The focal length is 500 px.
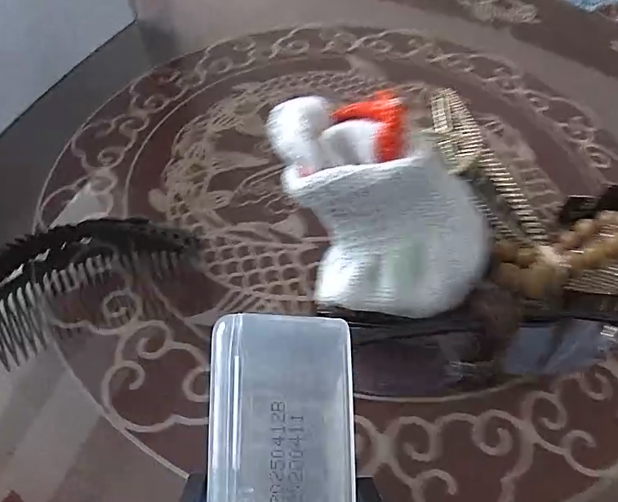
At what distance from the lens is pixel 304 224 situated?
23.4 cm

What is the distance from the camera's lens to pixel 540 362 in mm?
188

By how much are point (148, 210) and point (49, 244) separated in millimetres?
57

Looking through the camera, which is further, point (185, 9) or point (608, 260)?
point (185, 9)

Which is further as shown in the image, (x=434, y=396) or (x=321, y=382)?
(x=434, y=396)

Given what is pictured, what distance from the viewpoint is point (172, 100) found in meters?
0.305

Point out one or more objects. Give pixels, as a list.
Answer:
- clear plastic case [281, 488]

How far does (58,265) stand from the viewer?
213 millimetres

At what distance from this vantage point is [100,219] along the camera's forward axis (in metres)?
0.213

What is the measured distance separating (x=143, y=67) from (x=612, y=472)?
371 millimetres

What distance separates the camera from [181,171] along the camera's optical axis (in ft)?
0.859

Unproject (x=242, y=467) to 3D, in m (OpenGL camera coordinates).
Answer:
(-0.013, -0.041, -0.089)

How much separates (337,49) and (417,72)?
59mm

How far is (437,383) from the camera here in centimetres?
18.4

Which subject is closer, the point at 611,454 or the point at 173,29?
the point at 611,454

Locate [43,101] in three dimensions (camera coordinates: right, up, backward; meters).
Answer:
(-0.191, 0.121, -0.328)

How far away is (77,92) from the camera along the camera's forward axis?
0.327m

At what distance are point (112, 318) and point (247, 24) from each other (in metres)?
0.268
